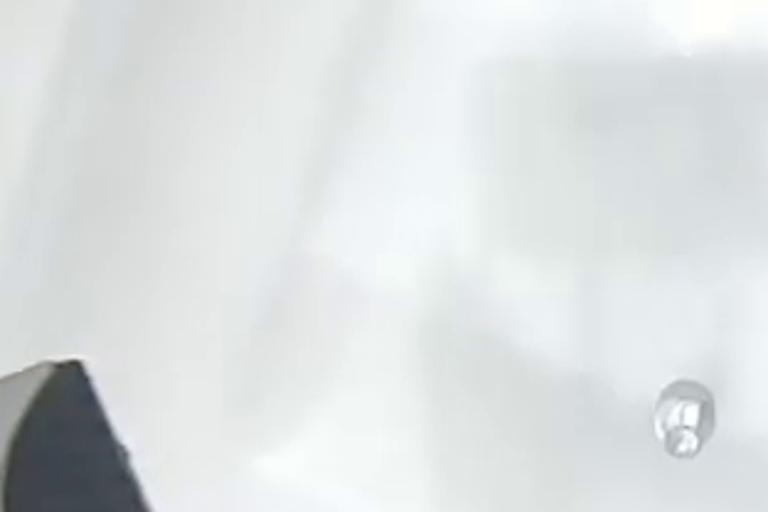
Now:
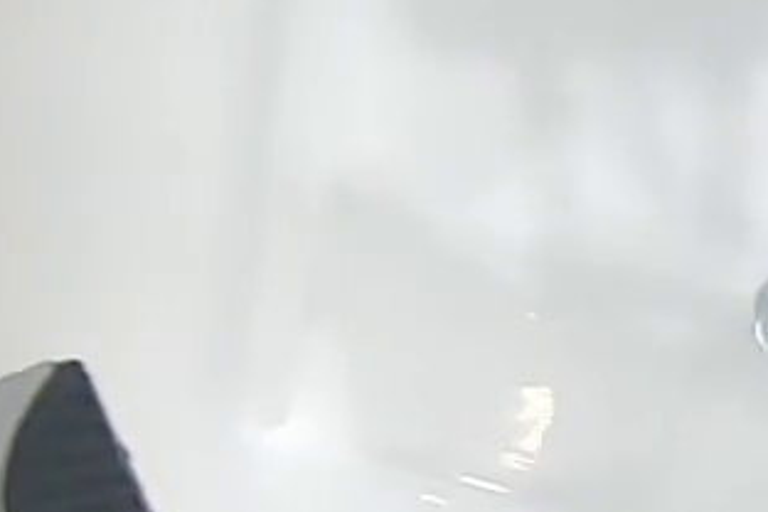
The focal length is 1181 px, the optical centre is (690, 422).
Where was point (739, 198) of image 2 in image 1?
[662, 321]
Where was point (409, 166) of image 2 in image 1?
[418, 267]
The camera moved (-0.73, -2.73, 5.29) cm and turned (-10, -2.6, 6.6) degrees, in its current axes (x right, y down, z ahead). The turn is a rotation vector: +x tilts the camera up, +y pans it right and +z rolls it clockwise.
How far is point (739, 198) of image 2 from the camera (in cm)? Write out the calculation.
Same point in image 1: (662, 321)
Lens distortion: small
With the camera's turn undone = (662, 321) rotated by (10, 2.6, -6.6) degrees = (692, 109)
Disparity in y = 109 − 198 = -89 px
Pixels from centre = 109 − 422 = -313 px
Depth = (focal length × move down − pixels from centre × move ahead) ÷ disparity = (1181 × (-2.73) − (-313) × 5.29) ÷ (-89) = (-3224.13 − (-1655.77)) ÷ (-89) = -1568.36 ÷ (-89) = 17.6 cm
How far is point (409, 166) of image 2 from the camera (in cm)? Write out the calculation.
Same point in image 1: (418, 267)
Lens distortion: small
With the camera's turn undone = (418, 267) rotated by (10, 2.6, -6.6) degrees = (437, 84)
Disparity in y = 84 − 166 = -82 px
Pixels from centre = 84 − 422 = -338 px
Depth = (focal length × move down − pixels from centre × move ahead) ÷ disparity = (1181 × (-2.73) − (-338) × 5.29) ÷ (-82) = (-3224.13 − (-1788.02)) ÷ (-82) = -1436.11 ÷ (-82) = 17.5 cm
